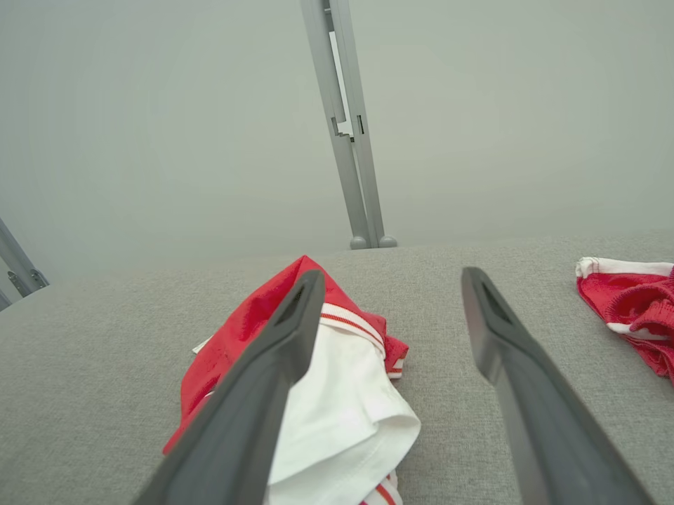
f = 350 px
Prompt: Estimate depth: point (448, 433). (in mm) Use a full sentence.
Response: Point (448, 433) has a depth from the camera of 219mm.

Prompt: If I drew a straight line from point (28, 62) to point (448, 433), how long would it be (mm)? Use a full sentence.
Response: The distance of point (28, 62) from point (448, 433) is about 1059mm.

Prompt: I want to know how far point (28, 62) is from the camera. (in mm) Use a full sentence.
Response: Point (28, 62) lies at roughly 780mm from the camera.

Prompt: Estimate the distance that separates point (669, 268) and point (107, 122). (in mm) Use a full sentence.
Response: As the crow flies, point (669, 268) to point (107, 122) is 1007mm.

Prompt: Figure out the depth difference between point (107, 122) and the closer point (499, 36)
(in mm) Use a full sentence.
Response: Compared with point (499, 36), point (107, 122) is farther from the lens by 276mm.

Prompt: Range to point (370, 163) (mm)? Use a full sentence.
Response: The distance between the camera and point (370, 163) comes out to 700mm.

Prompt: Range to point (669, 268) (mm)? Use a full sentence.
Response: In camera coordinates, point (669, 268) has a depth of 267mm.

